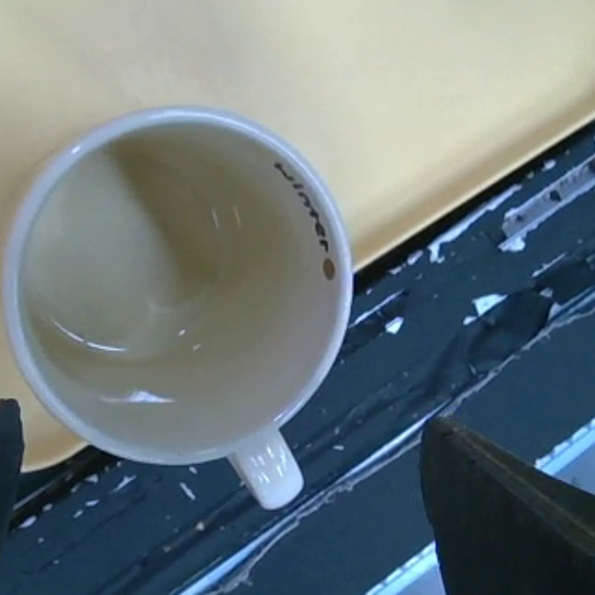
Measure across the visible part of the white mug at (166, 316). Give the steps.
Real span ≈ 8.1 cm
Edge pixels: (128, 458), (223, 111)
Span in pixels = sqrt((223 - 128)^2 + (458 - 111)^2) = 360 px
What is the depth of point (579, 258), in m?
0.310
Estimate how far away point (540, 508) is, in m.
0.095
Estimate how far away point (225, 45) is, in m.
0.245
